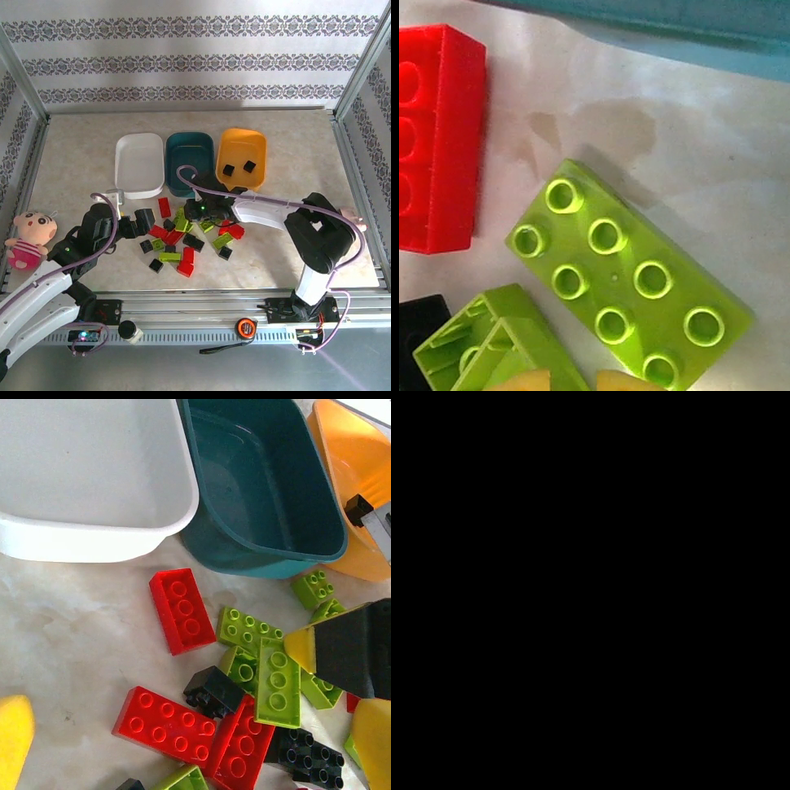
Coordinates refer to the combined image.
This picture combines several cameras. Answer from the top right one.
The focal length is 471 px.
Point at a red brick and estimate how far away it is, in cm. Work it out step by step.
Pixel: (418, 136)
Edges: (412, 251), (428, 25)
Span in pixels = √((428 - 412)² + (251 - 25)²) = 227 px
Real span ≈ 6.3 cm
Depth = focal length × real span / span in pixels = 471 × 6.3 / 227 = 13.1 cm
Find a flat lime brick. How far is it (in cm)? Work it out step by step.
Pixel: (628, 273)
Edges: (532, 204), (716, 362)
Span in pixels = √((716 - 532)² + (362 - 204)²) = 243 px
Real span ≈ 6.3 cm
Depth = focal length × real span / span in pixels = 471 × 6.3 / 243 = 12.2 cm
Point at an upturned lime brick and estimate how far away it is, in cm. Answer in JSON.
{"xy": [515, 339], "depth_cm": 11.9}
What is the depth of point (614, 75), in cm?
13.2
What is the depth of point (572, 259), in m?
0.126
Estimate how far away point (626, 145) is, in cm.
13.1
